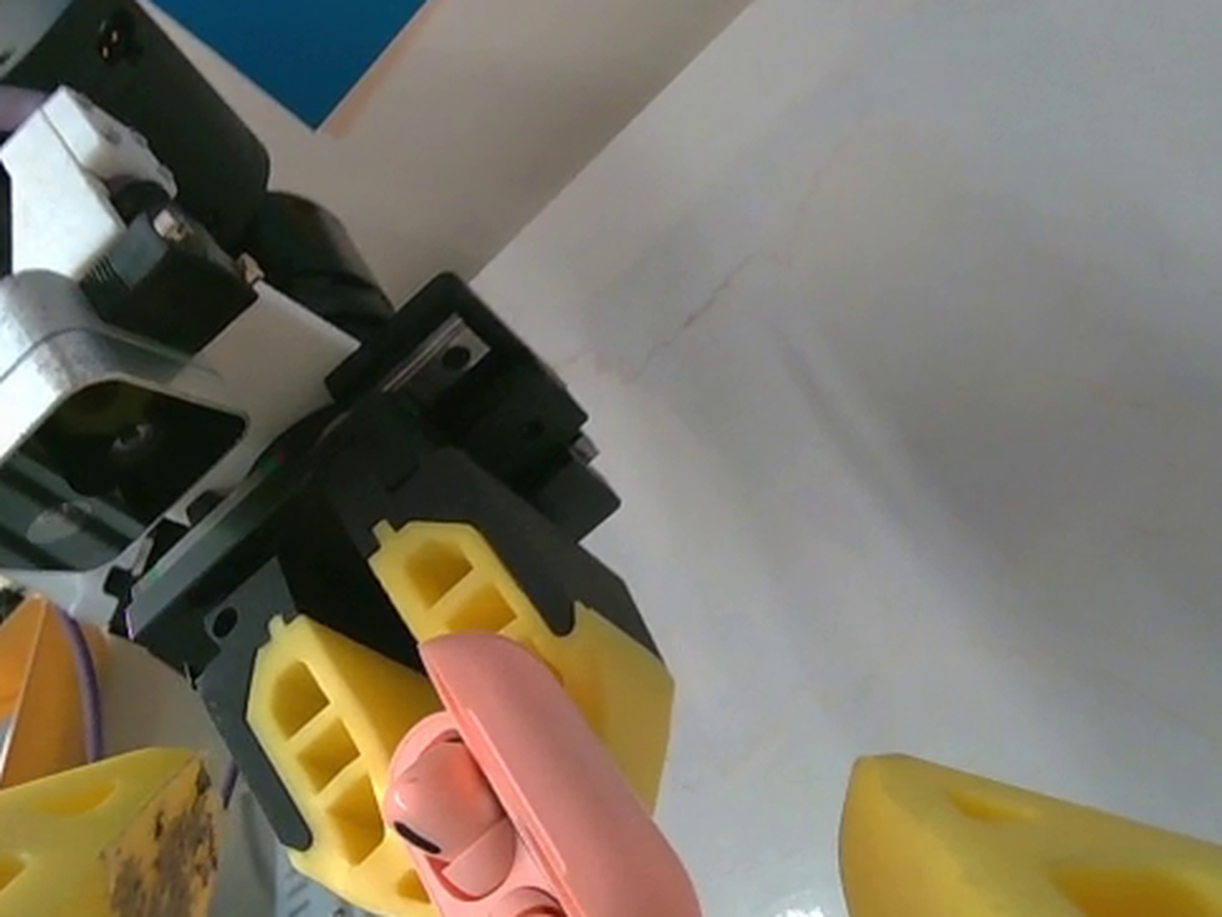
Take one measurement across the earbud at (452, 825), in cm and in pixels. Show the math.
Physical size ≈ 2.0 cm
Edges: (414, 761), (492, 891)
Size in the image = √((492 - 414)² + (891 - 761)²) = 152 px
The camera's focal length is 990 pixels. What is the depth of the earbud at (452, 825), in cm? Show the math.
Depth = focal length · physical size / size in the image = 990 · 2.0 / 152 = 13.0 cm
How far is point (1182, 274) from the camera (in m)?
0.313
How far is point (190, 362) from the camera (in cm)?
15.9
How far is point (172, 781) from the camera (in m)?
0.083
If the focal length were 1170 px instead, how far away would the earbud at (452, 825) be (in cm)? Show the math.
Depth = focal length · physical size / size in the image = 1170 · 2.0 / 152 = 15.4 cm
